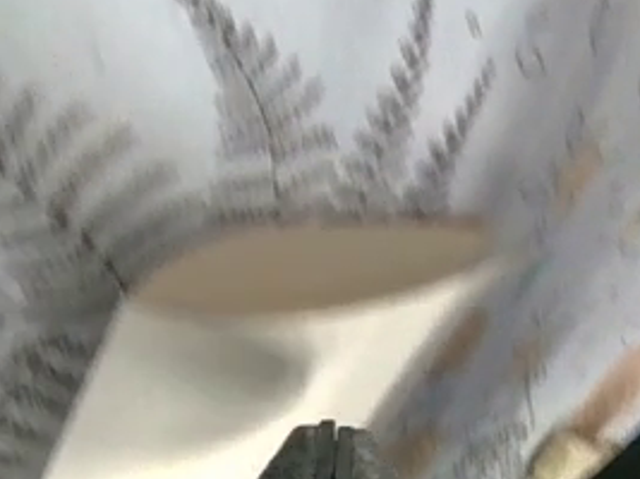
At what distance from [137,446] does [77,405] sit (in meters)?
0.02

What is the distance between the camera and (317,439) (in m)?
0.13

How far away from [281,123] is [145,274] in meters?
0.03

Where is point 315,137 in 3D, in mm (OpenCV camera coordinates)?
(-1, -14, 151)

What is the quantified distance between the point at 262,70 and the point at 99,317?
4.1 centimetres

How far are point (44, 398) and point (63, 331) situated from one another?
1.2 centimetres

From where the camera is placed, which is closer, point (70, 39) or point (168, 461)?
point (70, 39)

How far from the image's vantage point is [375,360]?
0.20 m

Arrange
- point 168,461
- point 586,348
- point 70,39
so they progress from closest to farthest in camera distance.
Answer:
1. point 70,39
2. point 168,461
3. point 586,348

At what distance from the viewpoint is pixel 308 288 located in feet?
0.55

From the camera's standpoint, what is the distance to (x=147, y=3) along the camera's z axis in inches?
4.68

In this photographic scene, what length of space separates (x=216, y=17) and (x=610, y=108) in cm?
10.3

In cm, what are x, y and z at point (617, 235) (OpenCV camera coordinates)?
(7.0, -0.1, 24.1)

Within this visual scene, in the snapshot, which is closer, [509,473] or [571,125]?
[571,125]

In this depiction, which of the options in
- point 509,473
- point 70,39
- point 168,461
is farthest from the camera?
point 509,473

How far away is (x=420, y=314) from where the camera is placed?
7.73 inches

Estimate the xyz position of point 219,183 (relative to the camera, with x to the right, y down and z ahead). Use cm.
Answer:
(-1.4, -0.7, 14.3)

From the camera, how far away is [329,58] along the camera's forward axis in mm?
143

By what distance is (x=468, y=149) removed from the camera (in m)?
0.18

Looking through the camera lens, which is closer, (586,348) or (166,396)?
(166,396)

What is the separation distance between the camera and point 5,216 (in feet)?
0.40

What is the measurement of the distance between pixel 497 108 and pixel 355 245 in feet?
0.11

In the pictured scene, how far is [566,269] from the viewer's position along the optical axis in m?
0.23
